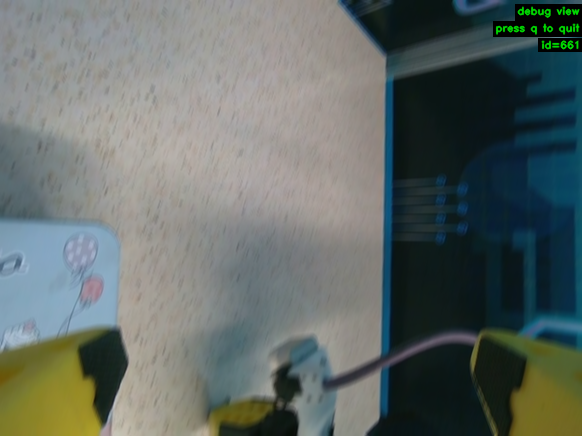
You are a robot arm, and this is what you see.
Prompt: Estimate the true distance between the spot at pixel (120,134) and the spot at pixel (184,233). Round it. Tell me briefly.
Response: Approximately 4 inches.

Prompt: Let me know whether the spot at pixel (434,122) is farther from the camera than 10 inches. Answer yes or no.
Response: yes

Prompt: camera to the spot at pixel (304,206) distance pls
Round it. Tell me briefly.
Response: The spot at pixel (304,206) sits about 18 inches away.

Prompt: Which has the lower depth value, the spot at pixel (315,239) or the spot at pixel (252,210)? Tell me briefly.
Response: The closer one is the spot at pixel (252,210).

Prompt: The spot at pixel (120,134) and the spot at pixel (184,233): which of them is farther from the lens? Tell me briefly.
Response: Looks like the spot at pixel (184,233).

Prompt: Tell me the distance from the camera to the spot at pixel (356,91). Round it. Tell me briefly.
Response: About 23 inches.

